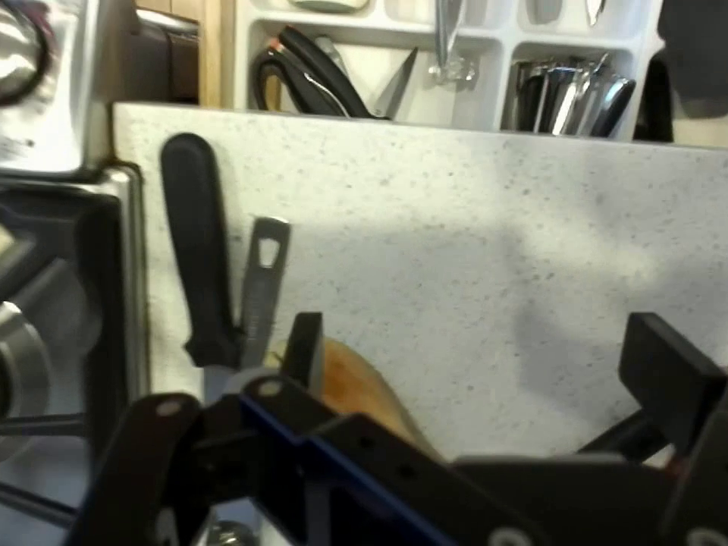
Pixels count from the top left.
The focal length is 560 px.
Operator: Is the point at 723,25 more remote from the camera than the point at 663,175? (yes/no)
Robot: Yes
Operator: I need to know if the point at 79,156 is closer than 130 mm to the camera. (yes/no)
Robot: No
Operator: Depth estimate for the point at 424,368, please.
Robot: 343 mm
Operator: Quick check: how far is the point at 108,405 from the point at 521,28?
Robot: 358 mm
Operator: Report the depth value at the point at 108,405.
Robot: 313 mm
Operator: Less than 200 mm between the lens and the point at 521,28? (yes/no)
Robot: No
